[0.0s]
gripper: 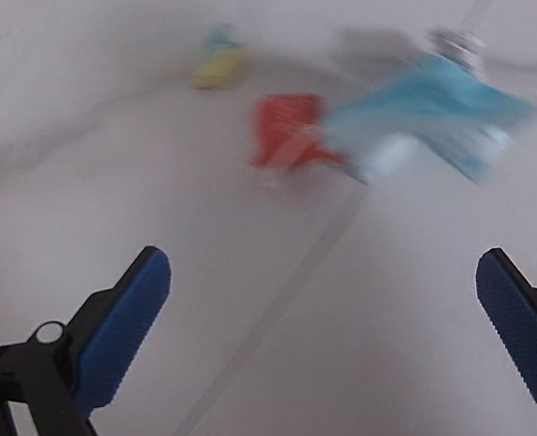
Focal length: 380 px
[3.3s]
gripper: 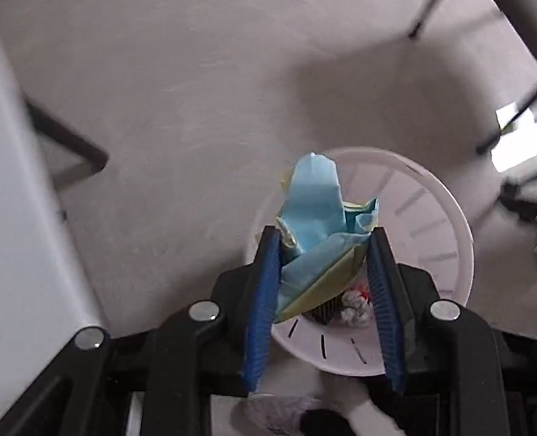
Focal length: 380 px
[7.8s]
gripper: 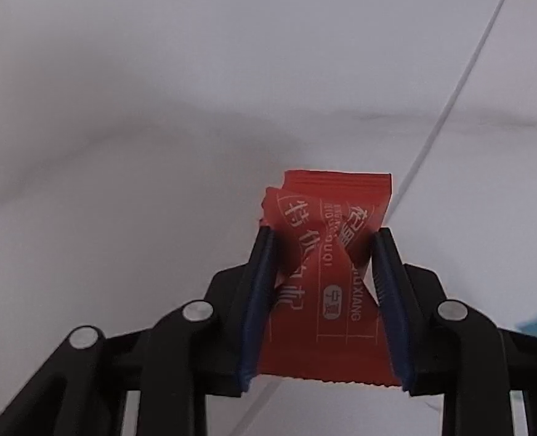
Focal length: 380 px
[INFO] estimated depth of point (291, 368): 11.0 centimeters
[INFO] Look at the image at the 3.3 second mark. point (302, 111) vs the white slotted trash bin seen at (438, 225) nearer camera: the white slotted trash bin seen at (438, 225)
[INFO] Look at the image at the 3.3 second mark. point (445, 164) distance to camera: 95.2 centimeters
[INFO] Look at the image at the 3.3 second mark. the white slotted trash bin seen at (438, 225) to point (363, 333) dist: 18.3 centimeters
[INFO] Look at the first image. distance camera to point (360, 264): 23.8 centimeters
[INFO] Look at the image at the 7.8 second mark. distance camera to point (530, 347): 7.1 centimeters
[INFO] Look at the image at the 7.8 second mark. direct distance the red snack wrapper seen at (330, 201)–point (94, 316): 15.8 centimeters
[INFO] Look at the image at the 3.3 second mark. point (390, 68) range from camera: 100.9 centimeters
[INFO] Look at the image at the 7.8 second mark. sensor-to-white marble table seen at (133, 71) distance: 24.8 centimeters
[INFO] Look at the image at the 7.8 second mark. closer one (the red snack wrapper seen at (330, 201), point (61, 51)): the red snack wrapper seen at (330, 201)
